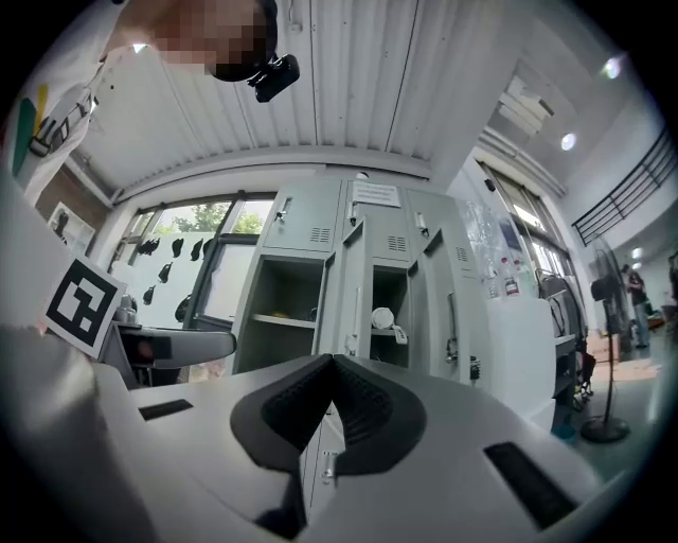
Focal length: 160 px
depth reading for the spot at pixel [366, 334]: 23.8 centimeters
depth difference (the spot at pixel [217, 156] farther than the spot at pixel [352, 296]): 108.7 centimeters
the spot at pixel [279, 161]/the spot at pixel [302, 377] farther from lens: the spot at pixel [279, 161]
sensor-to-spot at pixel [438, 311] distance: 32.9 centimeters
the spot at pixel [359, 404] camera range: 7.6 centimeters
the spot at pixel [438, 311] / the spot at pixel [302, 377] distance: 35.9 centimeters
